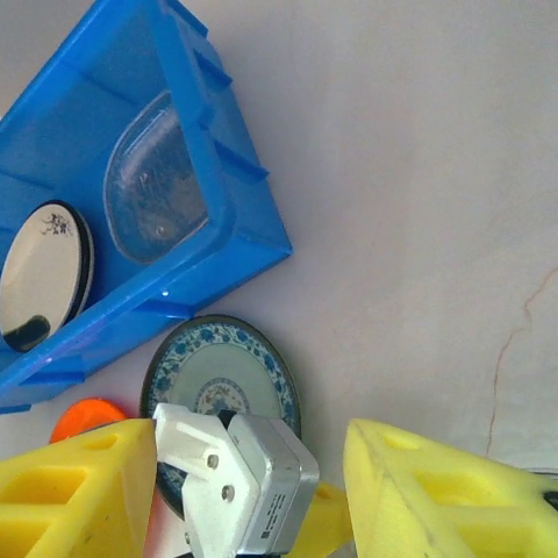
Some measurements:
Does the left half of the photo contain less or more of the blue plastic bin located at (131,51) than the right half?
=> More
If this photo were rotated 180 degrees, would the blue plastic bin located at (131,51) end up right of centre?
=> Yes
